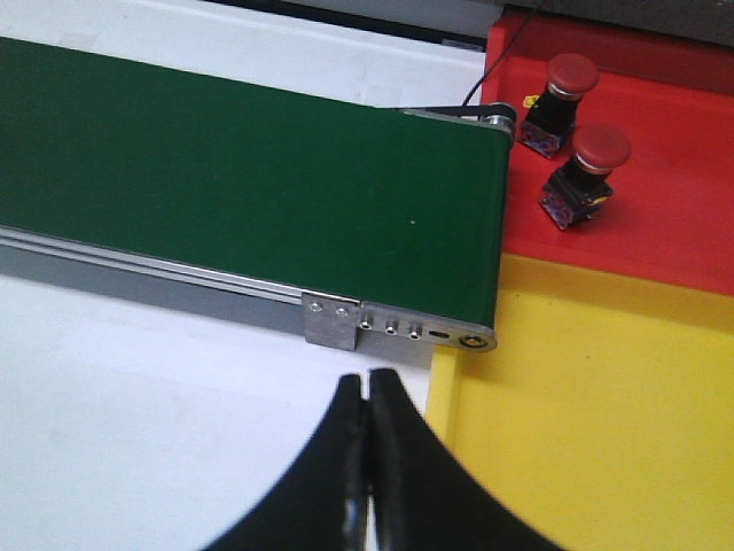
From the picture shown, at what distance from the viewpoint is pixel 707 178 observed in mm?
468

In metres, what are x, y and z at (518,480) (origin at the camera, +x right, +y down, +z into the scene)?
(0.093, 0.130, 0.339)

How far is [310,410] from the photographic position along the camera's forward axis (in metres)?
0.36

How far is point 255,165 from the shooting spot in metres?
0.36

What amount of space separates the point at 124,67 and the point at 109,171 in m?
0.09

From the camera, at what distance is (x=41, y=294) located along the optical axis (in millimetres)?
387

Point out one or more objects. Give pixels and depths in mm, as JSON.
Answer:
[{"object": "red tray", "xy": [677, 219], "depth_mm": 444}, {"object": "yellow tray", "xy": [596, 413], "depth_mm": 362}, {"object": "metal bracket", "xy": [333, 321], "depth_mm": 342}]

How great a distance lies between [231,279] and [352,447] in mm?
252

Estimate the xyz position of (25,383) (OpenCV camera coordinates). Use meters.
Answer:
(-0.211, 0.076, 0.356)

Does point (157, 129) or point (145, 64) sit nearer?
point (157, 129)

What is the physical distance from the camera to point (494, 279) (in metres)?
0.33

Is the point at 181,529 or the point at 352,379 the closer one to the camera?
the point at 352,379

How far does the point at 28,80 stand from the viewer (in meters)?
0.39

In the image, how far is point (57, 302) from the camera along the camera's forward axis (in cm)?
38.4

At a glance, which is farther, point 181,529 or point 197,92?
point 197,92

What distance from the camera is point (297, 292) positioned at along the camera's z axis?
323 millimetres

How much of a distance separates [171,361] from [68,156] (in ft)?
0.47

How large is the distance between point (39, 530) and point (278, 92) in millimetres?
304
